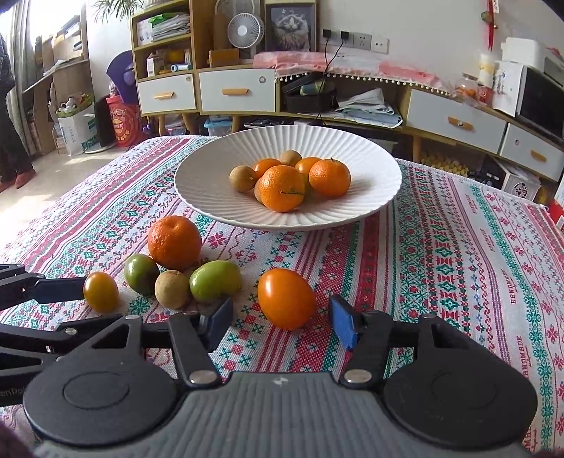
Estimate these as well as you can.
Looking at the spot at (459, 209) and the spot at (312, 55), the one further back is the spot at (312, 55).
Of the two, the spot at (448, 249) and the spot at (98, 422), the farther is the spot at (448, 249).
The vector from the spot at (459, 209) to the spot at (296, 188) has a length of 20.7 cm.
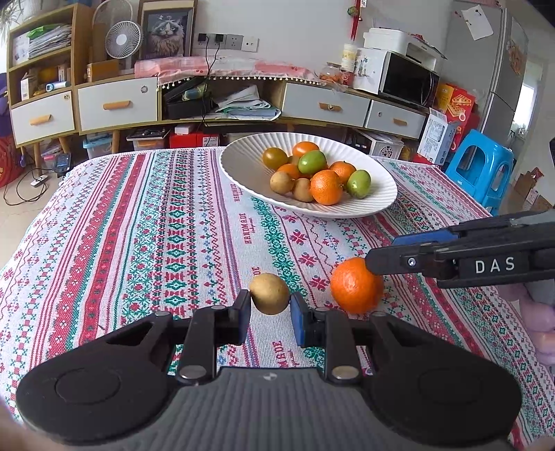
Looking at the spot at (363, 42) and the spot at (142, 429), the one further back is the spot at (363, 42).
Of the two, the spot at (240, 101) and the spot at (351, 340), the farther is the spot at (240, 101).
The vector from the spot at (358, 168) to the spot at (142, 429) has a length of 35.4 cm.
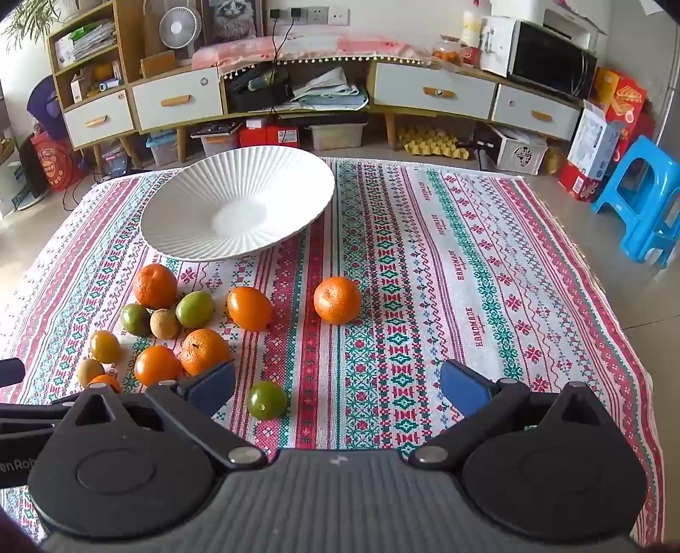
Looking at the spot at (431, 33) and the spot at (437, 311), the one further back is the spot at (431, 33).
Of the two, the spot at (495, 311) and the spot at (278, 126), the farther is the spot at (278, 126).
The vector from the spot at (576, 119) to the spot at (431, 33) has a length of 73.7 cm.
